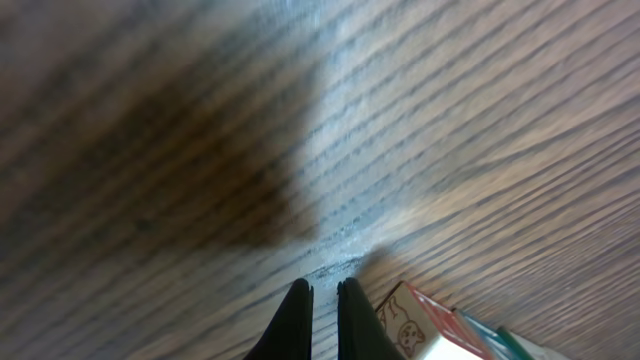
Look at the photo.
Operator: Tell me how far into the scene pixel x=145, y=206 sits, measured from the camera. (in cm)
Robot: 9.7 cm
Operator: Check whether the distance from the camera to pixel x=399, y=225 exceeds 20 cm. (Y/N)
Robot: N
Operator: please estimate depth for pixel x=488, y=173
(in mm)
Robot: 118 mm
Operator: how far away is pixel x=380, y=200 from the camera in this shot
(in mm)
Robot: 113 mm
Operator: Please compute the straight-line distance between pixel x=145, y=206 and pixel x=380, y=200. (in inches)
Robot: 2.9 in
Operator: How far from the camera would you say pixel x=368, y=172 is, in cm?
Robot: 10.8 cm
